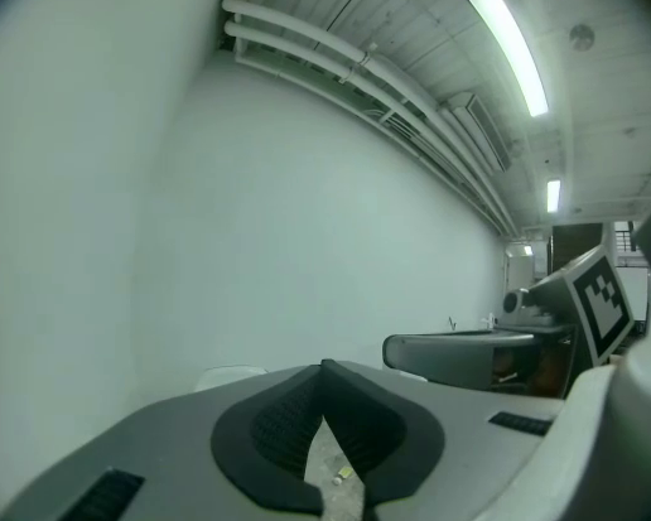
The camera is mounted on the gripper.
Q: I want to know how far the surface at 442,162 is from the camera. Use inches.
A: 72.5
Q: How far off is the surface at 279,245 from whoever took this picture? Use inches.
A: 41.9
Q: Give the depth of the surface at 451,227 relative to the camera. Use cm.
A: 207.5
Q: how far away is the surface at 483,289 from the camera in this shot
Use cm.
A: 266.7
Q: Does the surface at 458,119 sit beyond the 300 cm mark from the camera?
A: no
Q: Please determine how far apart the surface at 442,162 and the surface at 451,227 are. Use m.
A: 0.768
